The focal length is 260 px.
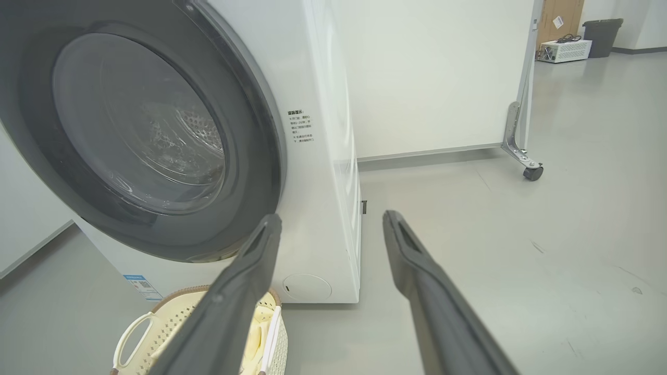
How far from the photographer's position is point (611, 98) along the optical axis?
4.547 ft

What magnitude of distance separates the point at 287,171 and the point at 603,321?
66.2cm

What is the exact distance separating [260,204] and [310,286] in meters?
0.252

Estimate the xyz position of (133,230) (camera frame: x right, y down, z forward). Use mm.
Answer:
(-371, 86, 477)

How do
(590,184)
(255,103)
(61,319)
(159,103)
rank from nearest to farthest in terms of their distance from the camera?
(255,103) < (159,103) < (61,319) < (590,184)

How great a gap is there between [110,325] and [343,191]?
74.3 cm

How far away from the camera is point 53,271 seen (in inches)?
35.56

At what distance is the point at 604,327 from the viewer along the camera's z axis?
1.502 ft

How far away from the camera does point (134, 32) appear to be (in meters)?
0.305

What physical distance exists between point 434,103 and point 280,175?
79.7 centimetres

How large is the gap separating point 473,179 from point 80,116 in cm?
108.7

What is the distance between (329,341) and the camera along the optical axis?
53.7cm

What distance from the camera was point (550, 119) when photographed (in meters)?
1.274

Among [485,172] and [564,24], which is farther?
[564,24]

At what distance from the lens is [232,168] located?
1.279ft

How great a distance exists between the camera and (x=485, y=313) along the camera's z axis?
529mm

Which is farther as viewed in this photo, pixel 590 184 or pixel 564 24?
pixel 564 24

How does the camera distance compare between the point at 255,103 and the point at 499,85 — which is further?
the point at 499,85

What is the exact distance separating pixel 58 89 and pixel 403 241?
21.85 inches

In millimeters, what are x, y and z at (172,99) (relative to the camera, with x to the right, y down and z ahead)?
(-256, -137, 411)

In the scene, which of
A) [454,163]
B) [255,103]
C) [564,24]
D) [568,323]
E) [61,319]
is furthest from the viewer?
[564,24]

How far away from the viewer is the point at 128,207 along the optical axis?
0.473m

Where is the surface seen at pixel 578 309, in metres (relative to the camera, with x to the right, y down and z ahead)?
(0.498, 0.253, 0.495)
